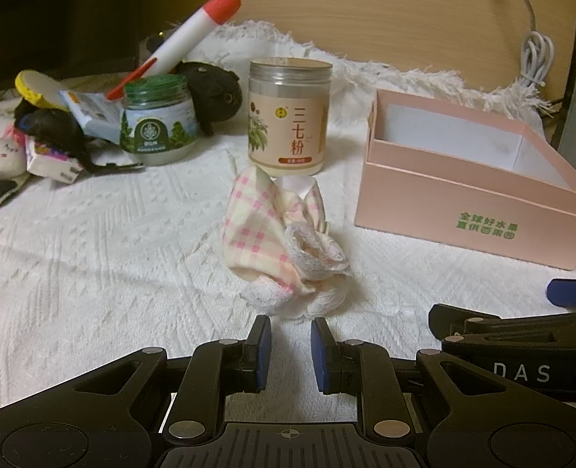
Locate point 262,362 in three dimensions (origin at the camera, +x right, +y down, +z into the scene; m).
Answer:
(-0.008, 0.040, 0.104)

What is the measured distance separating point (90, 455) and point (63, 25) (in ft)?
1.687

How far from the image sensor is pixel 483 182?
0.690 ft

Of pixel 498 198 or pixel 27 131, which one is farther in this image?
pixel 27 131

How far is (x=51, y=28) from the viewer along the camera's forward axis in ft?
1.123

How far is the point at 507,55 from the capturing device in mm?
365

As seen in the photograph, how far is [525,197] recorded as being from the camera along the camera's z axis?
20.6 centimetres

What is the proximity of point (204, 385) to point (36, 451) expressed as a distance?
0.139 ft

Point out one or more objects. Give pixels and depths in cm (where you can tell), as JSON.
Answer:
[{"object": "red-tipped white pen", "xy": [185, 43], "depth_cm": 32.2}, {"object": "tall beige jar", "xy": [288, 119], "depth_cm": 28.3}, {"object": "green-lidded jar", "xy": [160, 123], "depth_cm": 30.0}, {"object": "black plush toy", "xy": [212, 86], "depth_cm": 34.4}, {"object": "coiled white cable", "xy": [533, 57]}]

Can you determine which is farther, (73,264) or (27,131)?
(27,131)

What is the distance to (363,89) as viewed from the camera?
405 millimetres

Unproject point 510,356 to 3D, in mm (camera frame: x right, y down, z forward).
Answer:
(75, 40, 95)

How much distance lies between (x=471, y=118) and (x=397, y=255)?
24.6 cm

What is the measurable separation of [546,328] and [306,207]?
12.2cm

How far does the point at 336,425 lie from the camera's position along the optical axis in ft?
0.200

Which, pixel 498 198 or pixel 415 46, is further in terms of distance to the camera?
pixel 415 46

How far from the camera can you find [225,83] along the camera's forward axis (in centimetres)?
35.1

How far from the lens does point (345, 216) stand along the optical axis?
26.4 centimetres
